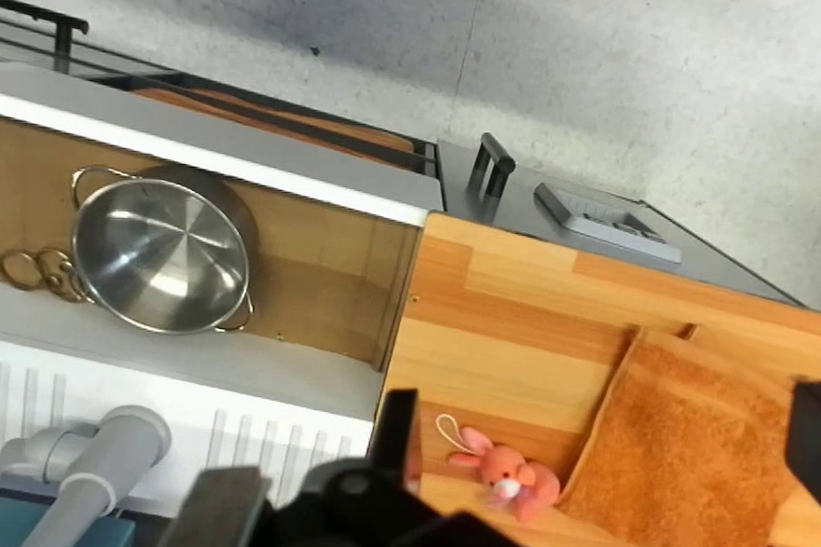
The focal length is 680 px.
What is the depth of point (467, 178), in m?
0.675
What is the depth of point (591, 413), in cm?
51.2
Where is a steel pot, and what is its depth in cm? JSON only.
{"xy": [162, 252], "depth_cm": 50.6}
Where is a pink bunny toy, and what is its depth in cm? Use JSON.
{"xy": [510, 476], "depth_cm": 50.3}
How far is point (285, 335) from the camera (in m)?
0.586
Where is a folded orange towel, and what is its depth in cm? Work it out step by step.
Pixel: (693, 446)
Edges: (594, 413), (790, 496)
Apparent size = sqrt((790 - 594)^2 + (496 - 413)^2) = 213 px
Physical size ≈ 16.7 cm
Depth = focal length * physical size / apparent size = 680 * 16.7 / 213 = 53.3 cm
